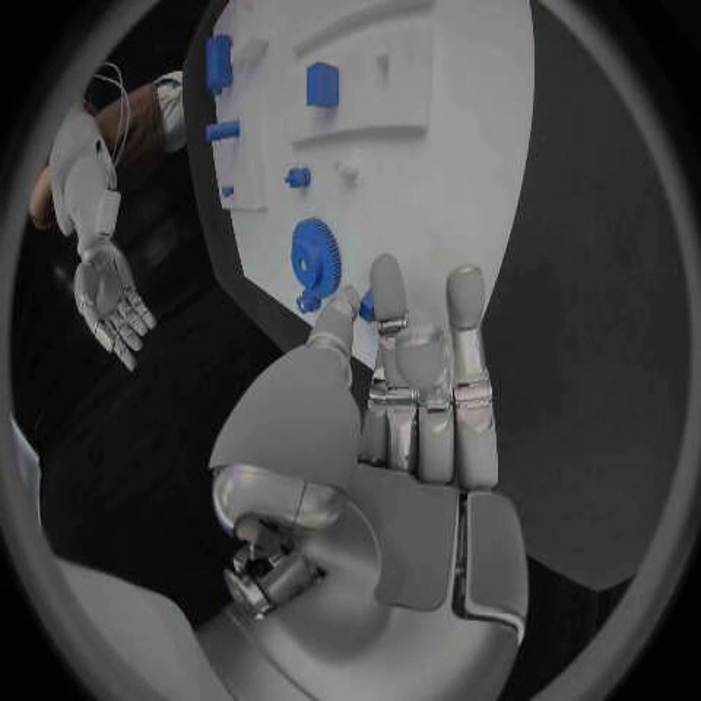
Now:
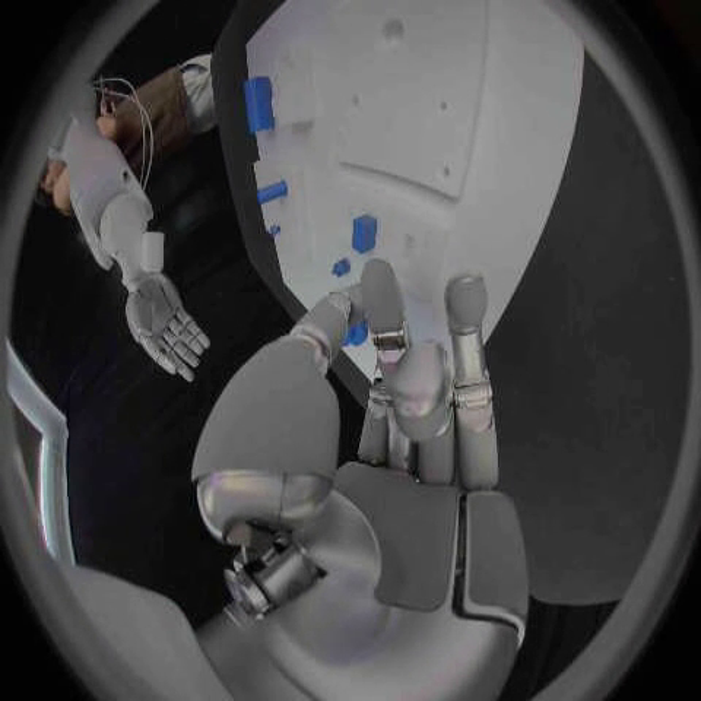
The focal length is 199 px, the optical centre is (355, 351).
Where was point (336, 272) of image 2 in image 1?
[291, 185]
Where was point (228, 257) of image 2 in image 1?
[200, 292]
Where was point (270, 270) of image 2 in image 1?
[234, 276]
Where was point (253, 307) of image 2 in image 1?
[224, 337]
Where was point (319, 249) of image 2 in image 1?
[274, 190]
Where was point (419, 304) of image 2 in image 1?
[406, 166]
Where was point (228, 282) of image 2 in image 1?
[200, 316]
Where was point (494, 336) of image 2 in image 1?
[523, 165]
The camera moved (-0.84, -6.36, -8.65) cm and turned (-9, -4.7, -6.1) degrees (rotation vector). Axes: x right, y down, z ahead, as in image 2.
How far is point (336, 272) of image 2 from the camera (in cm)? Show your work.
Same point in image 1: (291, 185)
Lens distortion: too large to triangulate
Depth ≈ 20.5 cm
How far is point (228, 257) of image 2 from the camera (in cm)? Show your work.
Same point in image 1: (200, 292)
Lens distortion: too large to triangulate
Depth ≈ 113.2 cm
